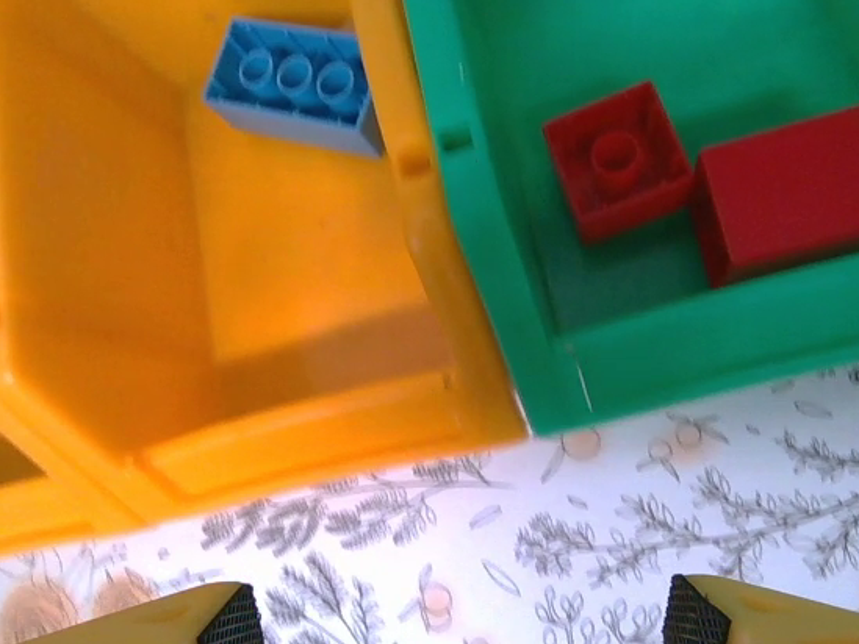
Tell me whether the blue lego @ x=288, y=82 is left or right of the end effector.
left
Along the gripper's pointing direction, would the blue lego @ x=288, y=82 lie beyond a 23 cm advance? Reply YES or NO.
NO
